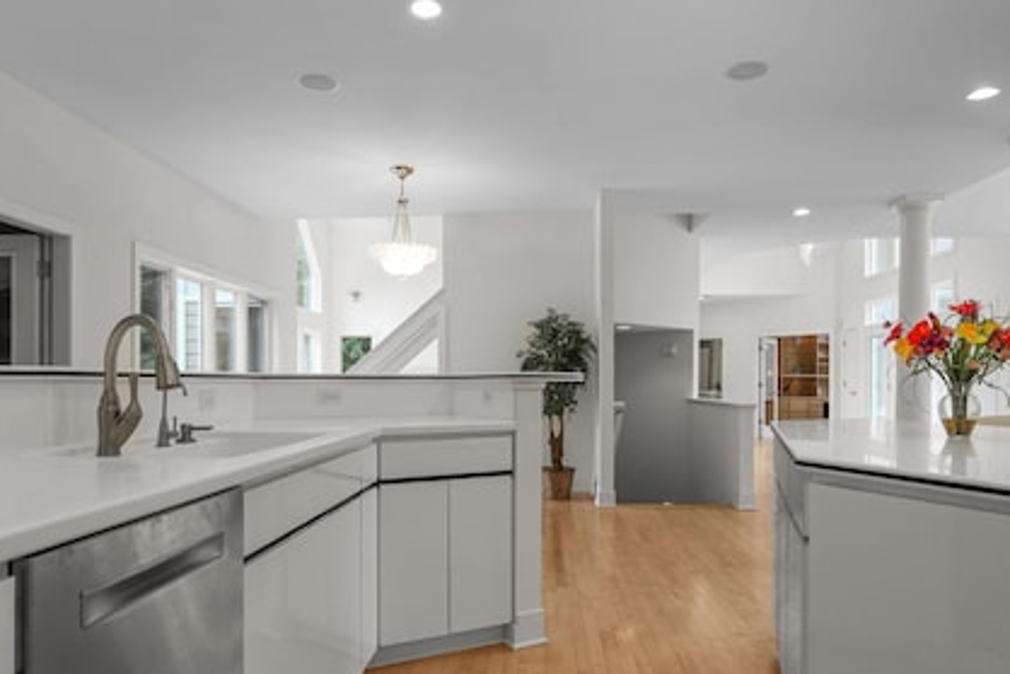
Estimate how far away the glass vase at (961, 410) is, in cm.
231.4
